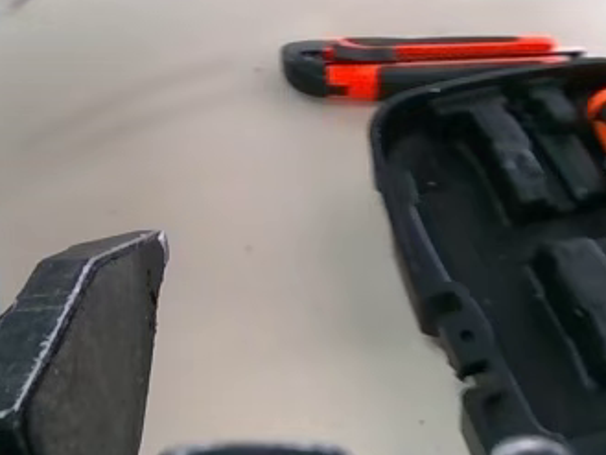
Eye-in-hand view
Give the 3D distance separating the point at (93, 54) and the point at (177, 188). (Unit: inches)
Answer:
4.3
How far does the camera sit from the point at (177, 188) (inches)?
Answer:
11.6
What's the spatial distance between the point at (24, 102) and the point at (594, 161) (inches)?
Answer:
10.0
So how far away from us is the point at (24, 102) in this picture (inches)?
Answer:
13.3
